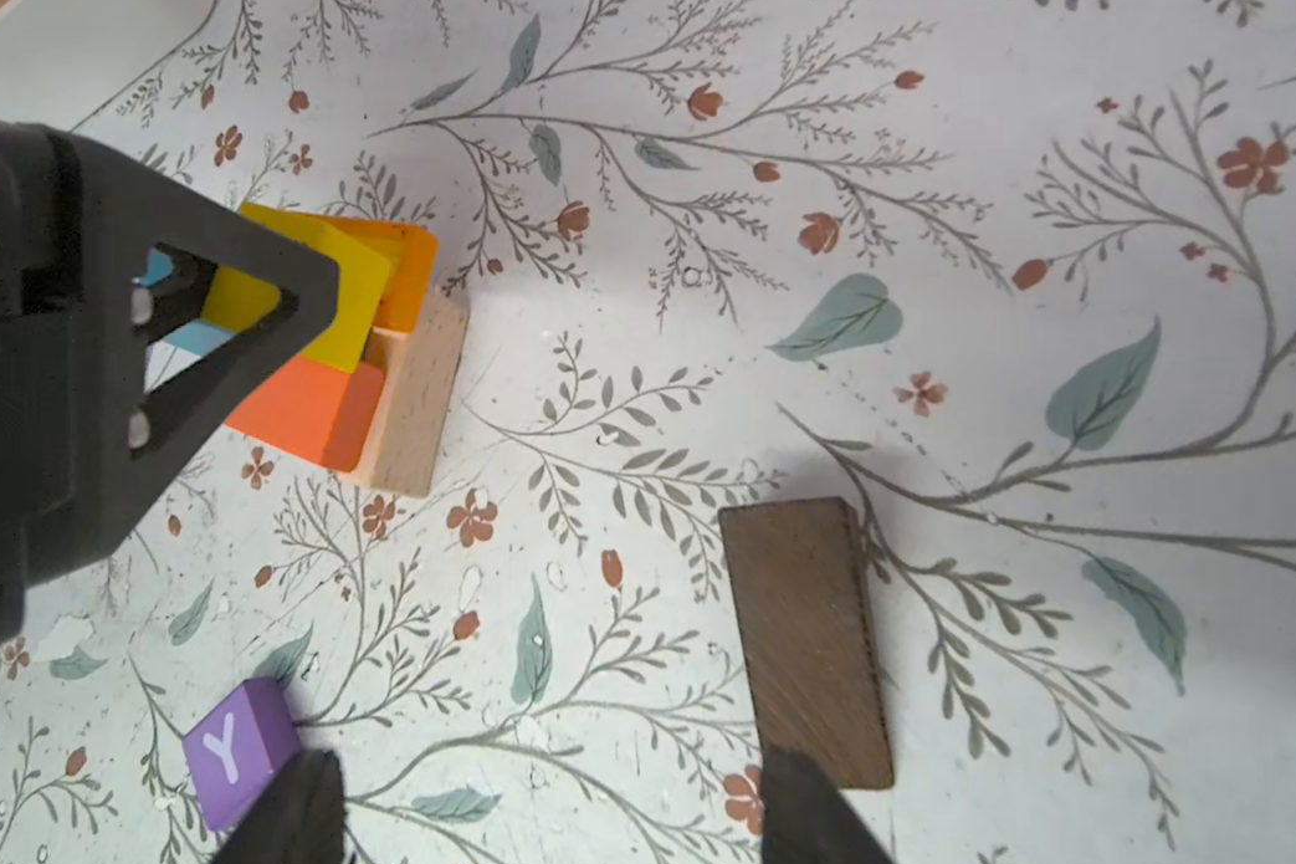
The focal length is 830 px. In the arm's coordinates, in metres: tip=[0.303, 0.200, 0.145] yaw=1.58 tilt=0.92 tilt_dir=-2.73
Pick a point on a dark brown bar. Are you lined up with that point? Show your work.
Dark brown bar: at (804, 639)
Where the gripper would land if it went straight down: (780, 722)
Gap right in the picture: about 0.009 m
Gap up in the picture: about 0.017 m
Picture right, in the arm's axes = (cos(yaw), sin(yaw)) = (cos(1.58), sin(1.58)) = (-0.009, 1.000)
Picture up, in the arm's axes = (-sin(yaw), cos(yaw)) = (-1.000, -0.009)
Move = gap right * picture right + gap up * picture up = 0.009 * (-0.009, 1.000) + 0.017 * (-1.000, -0.009) = (-0.017, 0.009) m
Target = tip + move = (0.303, 0.200) + (-0.017, 0.009) = (0.286, 0.209) m
Length of the move = sqrt((-0.017)^2 + 0.009^2) = 0.019 m
Lined up (within 0.02 m)? 0.019 < 0.02, so yes
